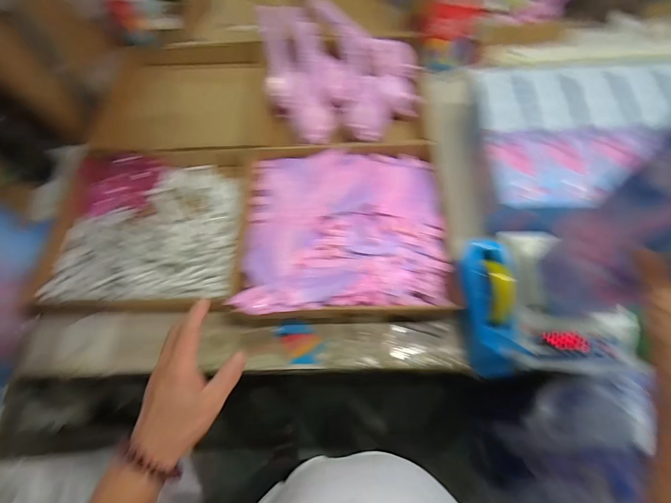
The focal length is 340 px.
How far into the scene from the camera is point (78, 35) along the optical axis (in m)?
0.741

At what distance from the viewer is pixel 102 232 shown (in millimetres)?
700

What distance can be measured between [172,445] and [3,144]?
28.26 inches

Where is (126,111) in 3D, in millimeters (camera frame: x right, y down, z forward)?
(-480, -321, 780)

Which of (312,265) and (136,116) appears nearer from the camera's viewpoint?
(312,265)

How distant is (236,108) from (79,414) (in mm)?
793

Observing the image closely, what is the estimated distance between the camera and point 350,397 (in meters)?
1.312

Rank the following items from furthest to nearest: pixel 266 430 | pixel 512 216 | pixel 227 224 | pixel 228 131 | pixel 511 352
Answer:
pixel 266 430 > pixel 228 131 > pixel 227 224 > pixel 512 216 > pixel 511 352

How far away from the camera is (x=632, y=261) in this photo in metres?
0.359

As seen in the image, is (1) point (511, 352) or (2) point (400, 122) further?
(2) point (400, 122)

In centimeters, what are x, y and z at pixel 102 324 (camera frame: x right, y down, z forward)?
(-42.9, 13.4, 62.6)

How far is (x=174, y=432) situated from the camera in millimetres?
298

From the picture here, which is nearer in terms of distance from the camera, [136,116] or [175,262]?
[175,262]

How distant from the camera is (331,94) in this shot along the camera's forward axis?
74.6cm

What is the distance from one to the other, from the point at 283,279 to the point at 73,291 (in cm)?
39.7

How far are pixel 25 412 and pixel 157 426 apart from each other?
1.931 ft

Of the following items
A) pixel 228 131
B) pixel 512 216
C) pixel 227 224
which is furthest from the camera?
pixel 228 131

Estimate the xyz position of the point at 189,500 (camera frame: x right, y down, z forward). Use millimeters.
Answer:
(-445, 761, 1038)

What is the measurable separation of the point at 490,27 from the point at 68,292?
105.1 cm

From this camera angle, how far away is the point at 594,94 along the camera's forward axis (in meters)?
0.687

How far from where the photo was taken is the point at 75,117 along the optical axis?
0.772m

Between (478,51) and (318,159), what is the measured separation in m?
0.502

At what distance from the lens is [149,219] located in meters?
0.722
